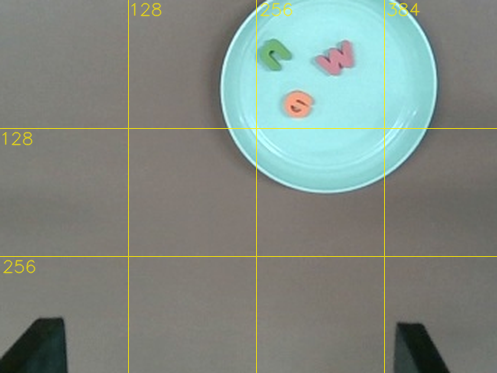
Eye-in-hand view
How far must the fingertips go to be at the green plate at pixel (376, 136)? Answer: 40.2 cm
